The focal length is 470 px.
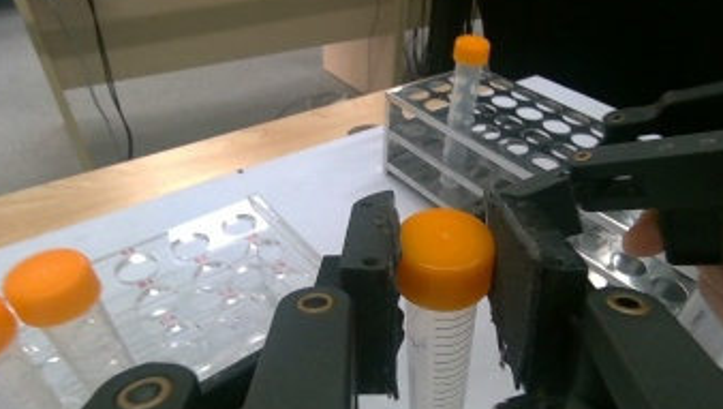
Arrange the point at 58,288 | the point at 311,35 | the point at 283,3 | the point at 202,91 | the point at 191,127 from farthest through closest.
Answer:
the point at 202,91 > the point at 191,127 > the point at 311,35 > the point at 283,3 > the point at 58,288

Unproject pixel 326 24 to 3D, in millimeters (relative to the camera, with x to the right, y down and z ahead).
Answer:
(-117, -613, 1625)

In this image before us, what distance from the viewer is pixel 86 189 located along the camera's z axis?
0.408 metres

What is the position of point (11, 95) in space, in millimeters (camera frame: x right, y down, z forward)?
(-1516, -472, 2139)

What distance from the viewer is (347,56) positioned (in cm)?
209.8

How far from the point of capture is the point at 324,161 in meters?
0.408

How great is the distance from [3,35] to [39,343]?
10.944 ft

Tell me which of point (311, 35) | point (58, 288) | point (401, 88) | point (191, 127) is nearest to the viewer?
point (58, 288)

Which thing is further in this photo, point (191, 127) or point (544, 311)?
point (191, 127)

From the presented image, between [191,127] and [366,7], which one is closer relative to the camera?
[366,7]

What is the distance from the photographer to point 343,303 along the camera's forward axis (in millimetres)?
70

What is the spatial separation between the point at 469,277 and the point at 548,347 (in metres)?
0.020

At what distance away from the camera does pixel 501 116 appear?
32.0 cm

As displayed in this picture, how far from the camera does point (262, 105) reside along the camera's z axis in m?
2.051

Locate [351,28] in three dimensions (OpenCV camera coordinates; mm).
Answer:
(-30, -621, 1679)

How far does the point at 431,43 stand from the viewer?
1.502 meters

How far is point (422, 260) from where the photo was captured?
0.296 ft

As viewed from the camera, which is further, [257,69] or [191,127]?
[257,69]

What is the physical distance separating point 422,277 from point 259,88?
2.215 metres

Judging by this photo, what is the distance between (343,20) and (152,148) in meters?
0.826

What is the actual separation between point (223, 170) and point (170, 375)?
1.271ft

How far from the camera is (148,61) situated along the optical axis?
1.408m

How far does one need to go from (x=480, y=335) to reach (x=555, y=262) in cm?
20.5
